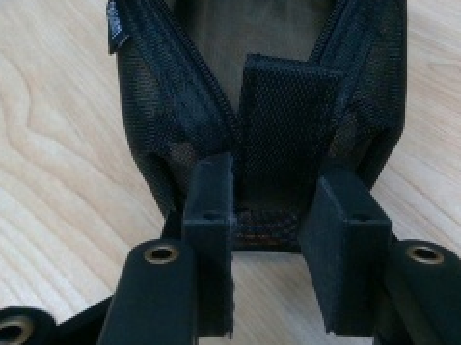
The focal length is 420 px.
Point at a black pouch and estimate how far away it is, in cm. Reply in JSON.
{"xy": [257, 41], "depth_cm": 21.4}
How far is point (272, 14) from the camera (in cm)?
22.8
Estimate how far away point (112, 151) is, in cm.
18.2
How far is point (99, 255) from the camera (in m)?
0.152
